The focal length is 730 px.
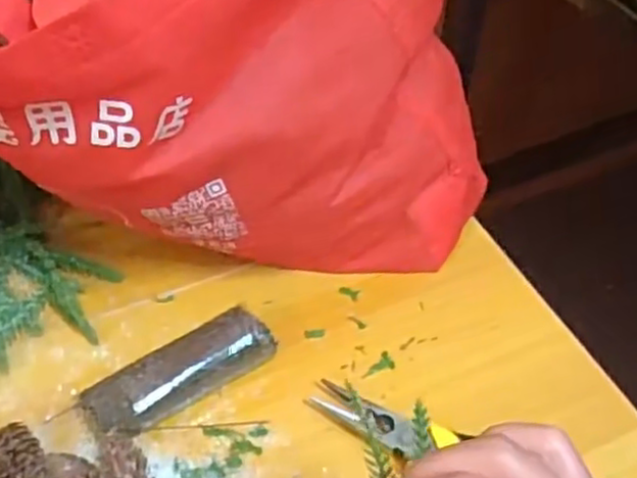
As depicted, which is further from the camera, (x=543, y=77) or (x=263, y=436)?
(x=543, y=77)

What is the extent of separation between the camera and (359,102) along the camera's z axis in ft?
1.415

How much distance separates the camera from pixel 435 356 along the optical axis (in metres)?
0.453

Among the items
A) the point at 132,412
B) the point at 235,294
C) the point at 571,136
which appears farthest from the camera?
the point at 571,136

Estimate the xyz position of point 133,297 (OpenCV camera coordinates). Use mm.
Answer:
(-123, 39, 478)

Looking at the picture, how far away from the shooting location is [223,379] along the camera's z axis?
16.63 inches

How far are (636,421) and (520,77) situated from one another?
47.0 centimetres

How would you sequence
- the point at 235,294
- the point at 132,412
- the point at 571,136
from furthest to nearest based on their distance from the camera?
the point at 571,136 > the point at 235,294 > the point at 132,412

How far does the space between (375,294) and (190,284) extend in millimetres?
123

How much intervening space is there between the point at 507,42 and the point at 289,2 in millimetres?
471

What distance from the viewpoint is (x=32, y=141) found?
35.0 centimetres

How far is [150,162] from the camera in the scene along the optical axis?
1.206ft

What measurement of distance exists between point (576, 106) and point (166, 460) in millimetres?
547

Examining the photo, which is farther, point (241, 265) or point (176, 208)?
point (241, 265)

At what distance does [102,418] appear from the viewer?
0.387 metres

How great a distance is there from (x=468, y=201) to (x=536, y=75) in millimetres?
333

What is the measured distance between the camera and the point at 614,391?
1.431 ft

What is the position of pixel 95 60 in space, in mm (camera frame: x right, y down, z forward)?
(-96, -76, 315)

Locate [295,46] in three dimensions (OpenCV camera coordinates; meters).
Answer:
(-0.013, -0.105, 0.410)

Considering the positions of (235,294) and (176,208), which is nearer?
(176,208)

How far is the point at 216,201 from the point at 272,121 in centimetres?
5.4

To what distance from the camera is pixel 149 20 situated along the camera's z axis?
321 mm

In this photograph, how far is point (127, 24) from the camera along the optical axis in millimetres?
316
